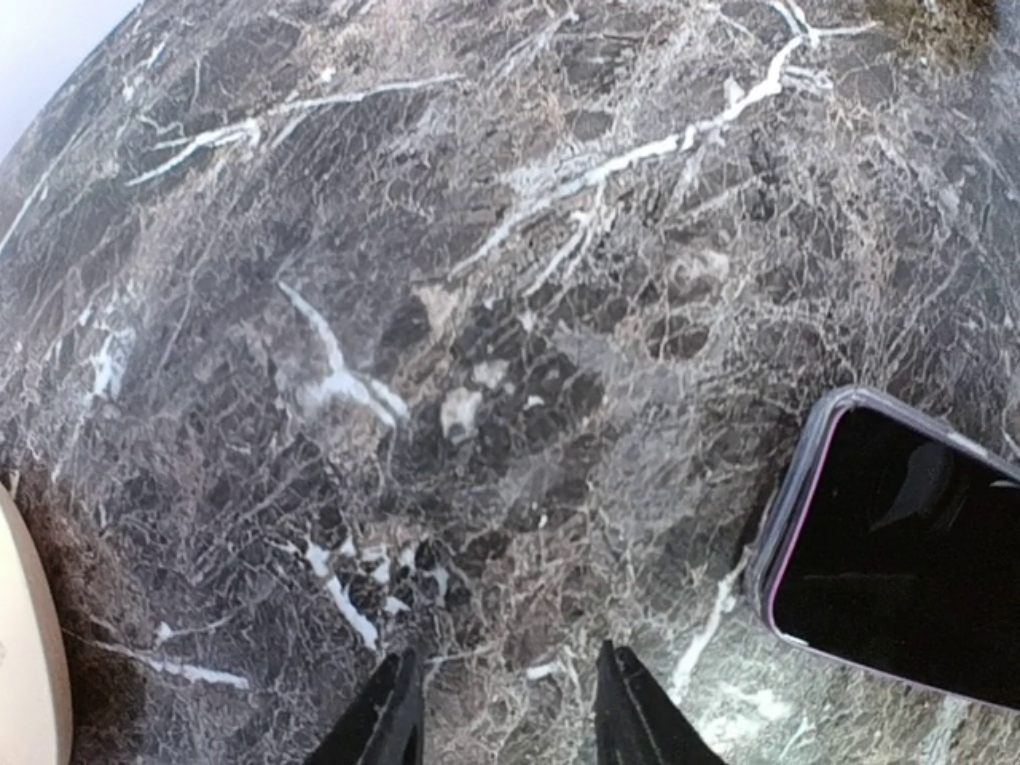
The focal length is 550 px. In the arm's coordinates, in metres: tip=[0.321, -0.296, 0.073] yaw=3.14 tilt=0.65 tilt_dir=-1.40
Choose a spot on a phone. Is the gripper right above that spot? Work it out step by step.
Phone: at (883, 569)
Going straight down, the gripper lands at: (536, 615)
Error right in the picture ≈ 0.101 m
Error up in the picture ≈ 0.007 m
Picture right, in the arm's axes = (cos(yaw), sin(yaw)) = (cos(3.14), sin(3.14)) = (-1.000, 0.002)
Picture up, in the arm's axes = (-sin(yaw), cos(yaw)) = (-0.002, -1.000)
Move = error right × picture right + error up × picture up = 0.101 × (-1.000, 0.002) + 0.007 × (-0.002, -1.000) = (-0.101, -0.007) m
Goal = tip + move = (0.321, -0.296) + (-0.101, -0.007) = (0.220, -0.303) m
Length of the move = √((-0.101)² + (-0.007)²) = 0.101 m
Lined up (within 0.02 m)? 0.101 ≥ 0.02, so no
